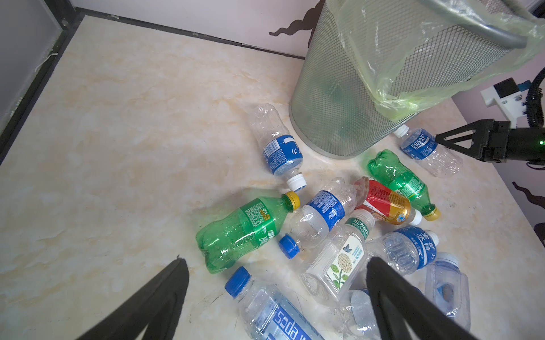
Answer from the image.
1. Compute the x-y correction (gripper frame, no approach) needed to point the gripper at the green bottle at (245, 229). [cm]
It's 3.9 centimeters to the left and 10.4 centimeters down in the gripper's frame.
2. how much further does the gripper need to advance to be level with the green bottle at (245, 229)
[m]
0.130 meters forward.
